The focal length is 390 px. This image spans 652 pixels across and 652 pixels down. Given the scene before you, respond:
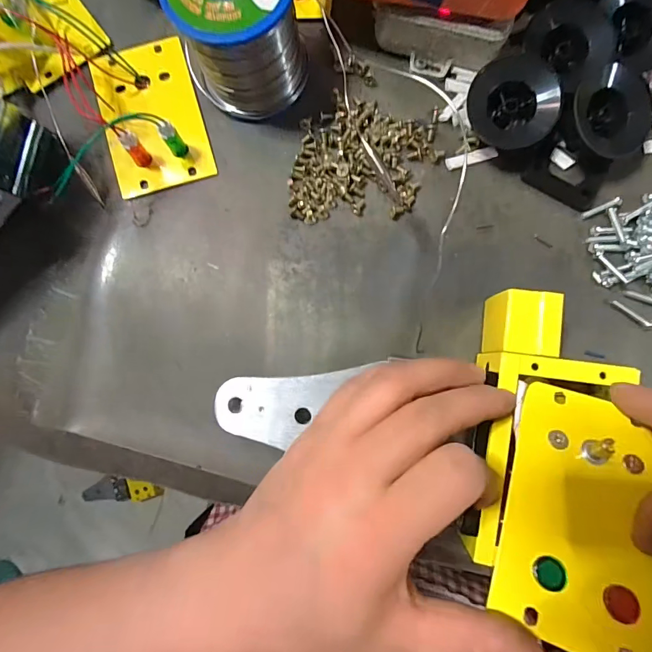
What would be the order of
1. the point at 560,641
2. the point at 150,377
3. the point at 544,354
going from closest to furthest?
1. the point at 560,641
2. the point at 544,354
3. the point at 150,377

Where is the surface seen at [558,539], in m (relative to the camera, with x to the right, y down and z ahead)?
(0.088, 0.081, 0.150)

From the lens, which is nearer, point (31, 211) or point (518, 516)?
point (518, 516)

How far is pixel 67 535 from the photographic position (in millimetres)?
969

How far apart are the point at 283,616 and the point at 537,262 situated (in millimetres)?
216

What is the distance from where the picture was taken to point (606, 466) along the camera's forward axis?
0.16 meters

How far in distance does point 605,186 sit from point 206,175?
0.24 meters

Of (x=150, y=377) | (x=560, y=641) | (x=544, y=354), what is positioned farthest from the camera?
(x=150, y=377)

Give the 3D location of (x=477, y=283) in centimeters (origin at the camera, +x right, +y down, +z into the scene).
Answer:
(8.9, -2.5, 23.1)

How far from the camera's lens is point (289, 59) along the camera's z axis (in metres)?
0.23

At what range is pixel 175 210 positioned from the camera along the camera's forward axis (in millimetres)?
240

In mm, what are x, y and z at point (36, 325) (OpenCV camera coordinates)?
(-173, 0, 235)

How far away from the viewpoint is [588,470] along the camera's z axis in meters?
0.16

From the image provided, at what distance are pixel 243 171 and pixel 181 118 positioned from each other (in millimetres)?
53

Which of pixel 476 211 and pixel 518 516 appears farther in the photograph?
pixel 476 211

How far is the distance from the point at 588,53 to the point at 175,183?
0.25 metres

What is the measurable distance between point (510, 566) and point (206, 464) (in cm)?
15.3

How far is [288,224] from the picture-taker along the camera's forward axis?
23.6 centimetres

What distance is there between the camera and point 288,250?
23.4 centimetres

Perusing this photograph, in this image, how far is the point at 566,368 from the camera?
18.4 centimetres

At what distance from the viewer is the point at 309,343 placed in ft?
0.74

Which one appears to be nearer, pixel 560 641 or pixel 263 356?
pixel 560 641

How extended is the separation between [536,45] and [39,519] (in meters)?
1.27
